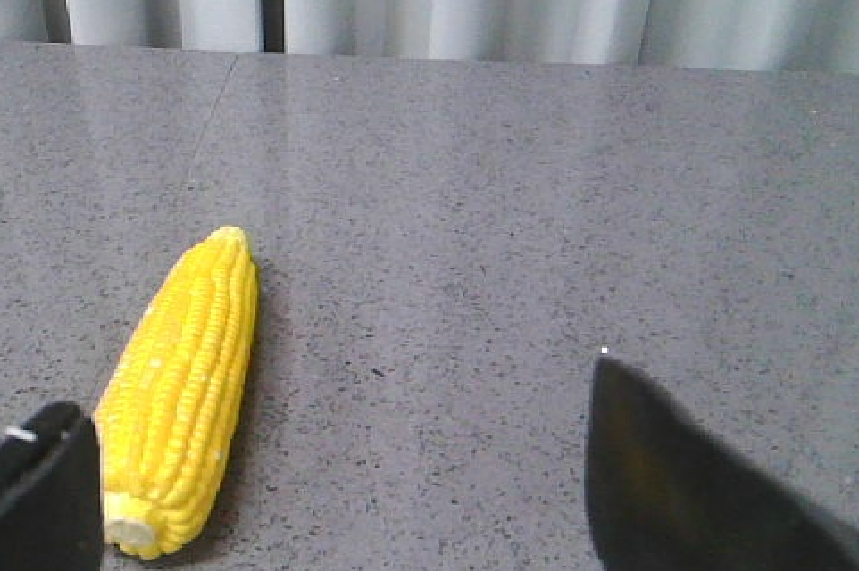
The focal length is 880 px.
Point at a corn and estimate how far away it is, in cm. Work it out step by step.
Position in the image: (168, 404)
Endpoints: (115, 373), (237, 405)
Apparent size = √((237 − 115)² + (405 − 373)²) = 126 px
Physical size ≈ 4.8 cm
Distance from the camera = focal length × physical size / apparent size = 880 × 4.8 / 126 = 33.5 cm
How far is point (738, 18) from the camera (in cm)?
67.2
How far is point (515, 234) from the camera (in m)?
0.491
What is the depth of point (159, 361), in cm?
33.1
